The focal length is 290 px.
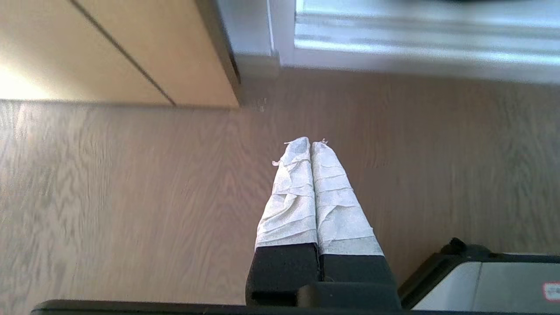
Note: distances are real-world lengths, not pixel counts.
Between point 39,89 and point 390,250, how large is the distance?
0.836 metres

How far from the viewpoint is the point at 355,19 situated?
25.47 inches

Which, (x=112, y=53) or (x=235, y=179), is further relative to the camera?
(x=235, y=179)

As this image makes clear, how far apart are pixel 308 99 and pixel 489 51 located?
0.412 metres

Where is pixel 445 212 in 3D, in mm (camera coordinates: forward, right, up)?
(621, 363, -113)

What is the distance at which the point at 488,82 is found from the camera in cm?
68.1

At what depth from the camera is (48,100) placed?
673mm

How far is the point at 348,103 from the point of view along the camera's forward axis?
2.222 feet

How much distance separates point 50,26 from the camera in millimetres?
404

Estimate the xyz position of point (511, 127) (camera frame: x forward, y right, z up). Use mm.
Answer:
(658, 539, 80)

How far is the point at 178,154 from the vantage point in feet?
2.152

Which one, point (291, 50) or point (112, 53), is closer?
point (112, 53)

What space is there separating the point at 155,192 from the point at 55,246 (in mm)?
242

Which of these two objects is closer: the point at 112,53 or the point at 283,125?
the point at 112,53

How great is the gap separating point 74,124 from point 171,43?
1.364 ft

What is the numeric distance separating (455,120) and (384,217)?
28.8 cm

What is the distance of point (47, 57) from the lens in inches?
19.11

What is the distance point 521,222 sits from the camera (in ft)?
2.015

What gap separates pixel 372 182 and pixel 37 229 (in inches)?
29.66

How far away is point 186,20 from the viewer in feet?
1.241

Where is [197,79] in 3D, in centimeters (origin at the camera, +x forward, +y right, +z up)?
(53.6, -15.7, 15.5)
